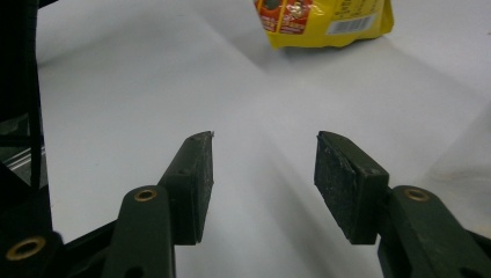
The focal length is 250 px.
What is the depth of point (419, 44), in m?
0.18
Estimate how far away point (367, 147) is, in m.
0.15
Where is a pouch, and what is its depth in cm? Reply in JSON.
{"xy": [323, 17], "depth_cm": 16.6}
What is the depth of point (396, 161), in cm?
13.9
